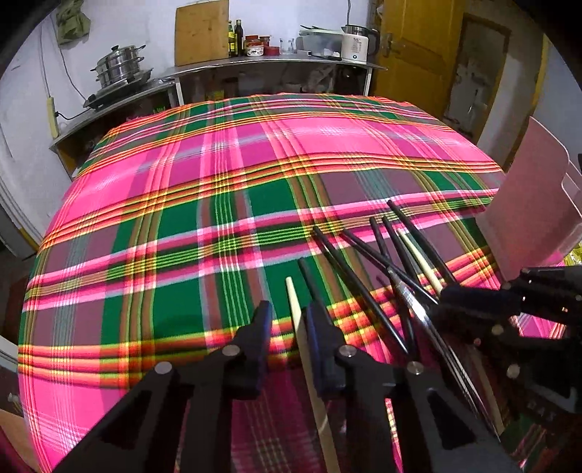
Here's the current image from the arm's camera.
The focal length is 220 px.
Farther one, the surface at (383, 358) or the plaid tablecloth located at (218, 175)? the plaid tablecloth located at (218, 175)
How far is the metal counter located at (276, 58) to the pale wooden chopstick located at (298, 320)? 45.5 inches
The surface at (265, 82) — depth? 42.9 inches
